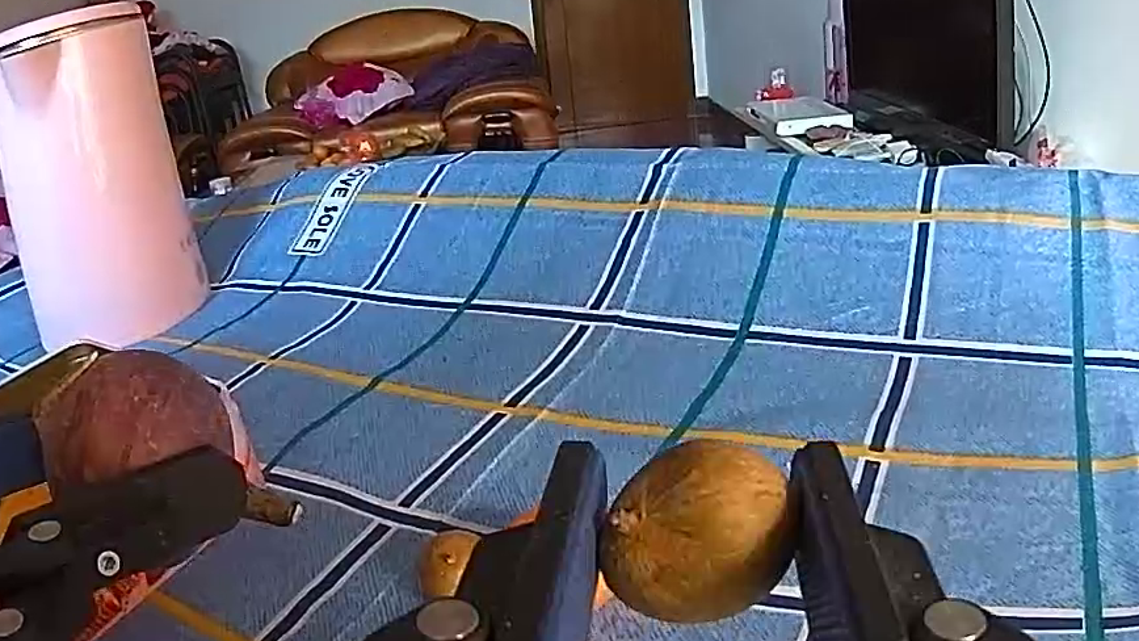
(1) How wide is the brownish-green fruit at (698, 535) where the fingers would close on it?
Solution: 2.4cm
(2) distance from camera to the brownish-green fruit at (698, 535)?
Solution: 10.0cm
